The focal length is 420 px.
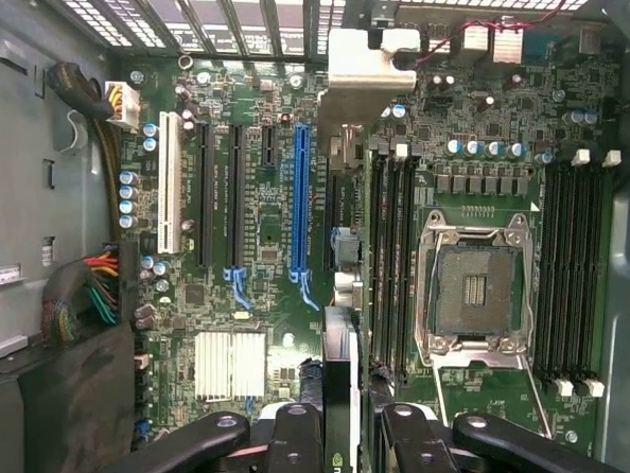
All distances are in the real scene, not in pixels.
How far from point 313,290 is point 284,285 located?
0.019 metres

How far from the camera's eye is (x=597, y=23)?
238 mm

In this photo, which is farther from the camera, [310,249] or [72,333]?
[310,249]

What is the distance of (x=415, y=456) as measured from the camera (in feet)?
0.268

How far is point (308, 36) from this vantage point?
0.233m

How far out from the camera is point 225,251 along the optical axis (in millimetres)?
269

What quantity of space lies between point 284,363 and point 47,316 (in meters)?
0.138

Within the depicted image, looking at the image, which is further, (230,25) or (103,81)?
(103,81)

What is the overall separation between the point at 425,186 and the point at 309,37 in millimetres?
114

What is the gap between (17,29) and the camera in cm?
18.5

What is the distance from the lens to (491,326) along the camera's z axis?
27.1 cm

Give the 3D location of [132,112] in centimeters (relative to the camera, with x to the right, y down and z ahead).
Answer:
(-11.0, -7.4, 25.3)

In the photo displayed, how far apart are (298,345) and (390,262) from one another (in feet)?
0.265

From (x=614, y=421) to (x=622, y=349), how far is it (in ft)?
0.158

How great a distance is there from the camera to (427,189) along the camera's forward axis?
27.0 cm

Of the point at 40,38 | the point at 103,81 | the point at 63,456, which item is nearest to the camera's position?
the point at 63,456

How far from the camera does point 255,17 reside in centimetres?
21.5

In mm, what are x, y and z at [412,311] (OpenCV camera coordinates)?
(64, 49, 271)

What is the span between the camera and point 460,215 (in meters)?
0.271

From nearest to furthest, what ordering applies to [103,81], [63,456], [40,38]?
[63,456] → [40,38] → [103,81]

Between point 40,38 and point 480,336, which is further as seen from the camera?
point 480,336

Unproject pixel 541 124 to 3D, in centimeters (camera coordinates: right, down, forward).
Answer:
(14.8, -7.3, 27.0)

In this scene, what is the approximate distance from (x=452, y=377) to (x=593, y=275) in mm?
114
